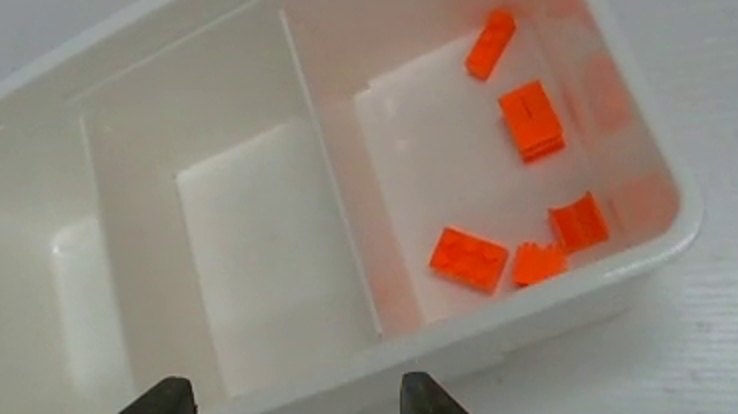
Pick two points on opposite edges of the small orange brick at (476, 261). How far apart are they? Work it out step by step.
Physical size ≈ 2.5 cm
Opposite edges: (436, 245), (501, 272)
Size in the image = sqrt((501 - 436)^2 + (272 - 245)^2) = 70 px
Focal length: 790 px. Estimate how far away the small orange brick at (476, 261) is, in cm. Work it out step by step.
Distance from the camera = focal length * physical size / size in the image = 790 * 2.5 / 70 = 28.2 cm
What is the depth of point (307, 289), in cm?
31.7
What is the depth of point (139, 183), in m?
0.32
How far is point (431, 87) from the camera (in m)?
0.31
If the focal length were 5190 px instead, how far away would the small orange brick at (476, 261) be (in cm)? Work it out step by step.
Distance from the camera = focal length * physical size / size in the image = 5190 * 2.5 / 70 = 185.4 cm
